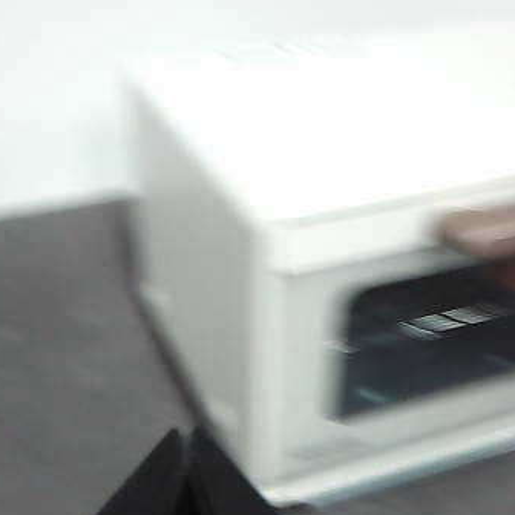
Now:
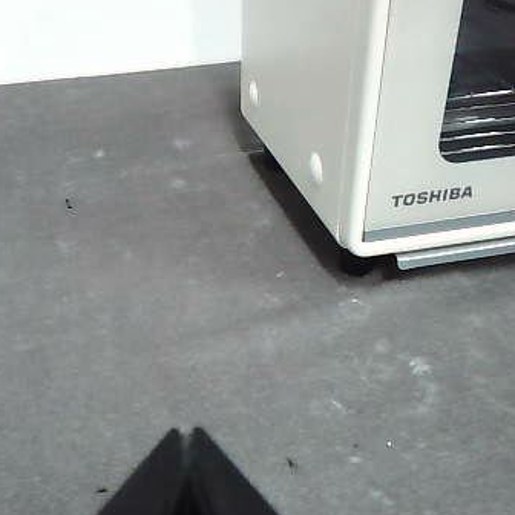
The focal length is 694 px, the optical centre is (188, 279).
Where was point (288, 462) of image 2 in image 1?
out of view
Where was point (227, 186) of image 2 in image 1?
[138, 379]
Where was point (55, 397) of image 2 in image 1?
out of view
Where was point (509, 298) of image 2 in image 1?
out of view
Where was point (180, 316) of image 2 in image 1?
out of view
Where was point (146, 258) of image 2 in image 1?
[66, 490]
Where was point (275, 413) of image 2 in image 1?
out of view
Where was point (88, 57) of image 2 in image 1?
out of view
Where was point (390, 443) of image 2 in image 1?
out of view
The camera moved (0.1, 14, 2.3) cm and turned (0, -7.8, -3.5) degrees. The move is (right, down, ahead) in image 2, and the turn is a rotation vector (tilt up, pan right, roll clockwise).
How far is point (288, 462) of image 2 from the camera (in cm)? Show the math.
Same point in image 1: out of view, so can't triangulate
Depth by eye ≈ 27.7 cm
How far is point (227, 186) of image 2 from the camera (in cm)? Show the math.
Same point in image 1: (138, 379)
Lens distortion: small
Corrected for the turn = (138, 379) rotated by (0, 7.8, 3.5) degrees = (227, 379)
Disparity in y = 379 − 186 = 193 px
Pixels from centre = 379 − 279 = 100 px
Depth = (focal length × move down − pixels from centre × move ahead) / disparity = (694 × 14 − 100 × 2.3) / 193 = (9716 − 230) / 193 = 9486 / 193 = 49.2 cm
